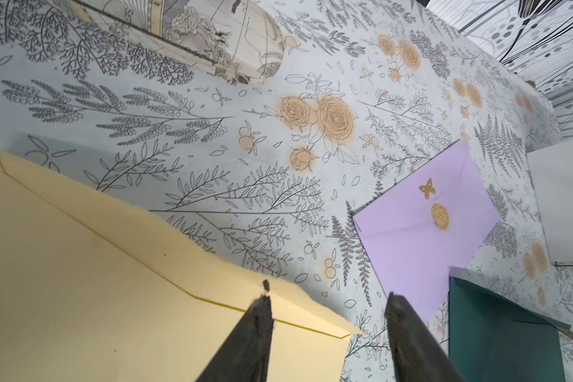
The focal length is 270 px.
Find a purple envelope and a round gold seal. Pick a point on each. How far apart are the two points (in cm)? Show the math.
Purple envelope: pixel (422, 238), depth ≈ 26.0 cm
Round gold seal: pixel (441, 217), depth ≈ 28.9 cm
Offset in the image plane ≈ 3.3 cm
Depth offset = 28.9 - 26.0 = 2.9 cm
Straight-line distance = √(offset in the image plane² + depth offset²) = √(3.3² + 2.9²) = 4.4 cm
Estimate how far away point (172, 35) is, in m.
0.159
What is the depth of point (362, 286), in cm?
21.2
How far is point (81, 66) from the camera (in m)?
0.154
